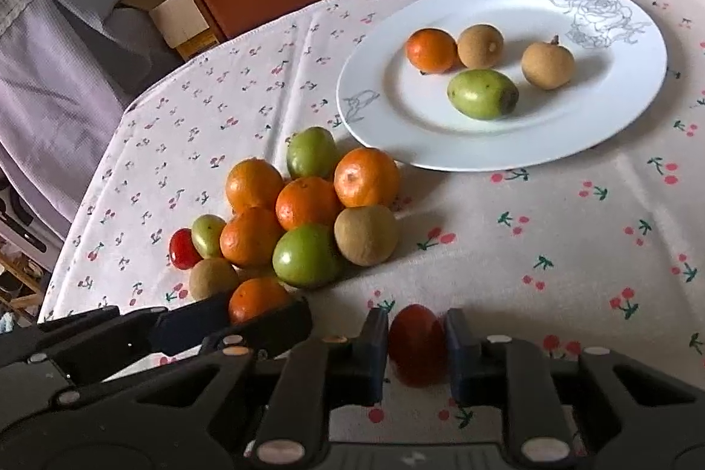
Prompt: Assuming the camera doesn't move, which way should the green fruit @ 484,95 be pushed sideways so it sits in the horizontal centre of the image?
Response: Left.

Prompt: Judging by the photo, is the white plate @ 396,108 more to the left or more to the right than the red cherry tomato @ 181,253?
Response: Right.

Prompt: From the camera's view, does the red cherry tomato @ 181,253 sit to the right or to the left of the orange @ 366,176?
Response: Left.

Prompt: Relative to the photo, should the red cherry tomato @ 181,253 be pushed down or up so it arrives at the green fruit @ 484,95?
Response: Up.

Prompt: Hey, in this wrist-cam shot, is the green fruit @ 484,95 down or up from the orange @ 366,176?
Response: Up.

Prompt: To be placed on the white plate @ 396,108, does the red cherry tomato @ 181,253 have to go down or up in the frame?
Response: Up.

